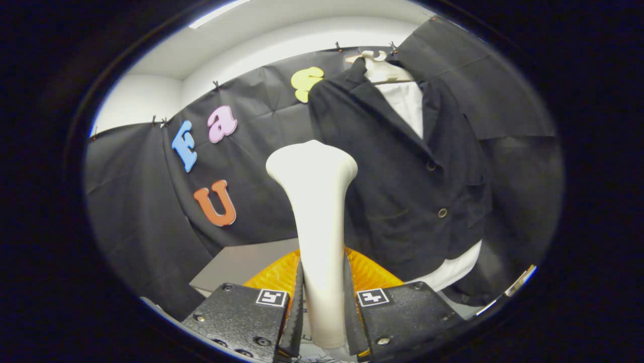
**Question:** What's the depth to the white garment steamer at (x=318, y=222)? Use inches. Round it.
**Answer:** ~5 inches.

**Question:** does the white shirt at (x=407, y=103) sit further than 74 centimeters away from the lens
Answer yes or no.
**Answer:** No.

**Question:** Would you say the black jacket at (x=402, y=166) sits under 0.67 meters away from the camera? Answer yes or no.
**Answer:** Yes.

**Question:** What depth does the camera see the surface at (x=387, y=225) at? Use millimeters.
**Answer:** ~325 millimeters.

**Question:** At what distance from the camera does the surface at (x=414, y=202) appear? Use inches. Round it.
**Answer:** ~12 inches.

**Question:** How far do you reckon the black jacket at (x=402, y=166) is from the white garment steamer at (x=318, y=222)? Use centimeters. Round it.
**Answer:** ~26 centimeters.

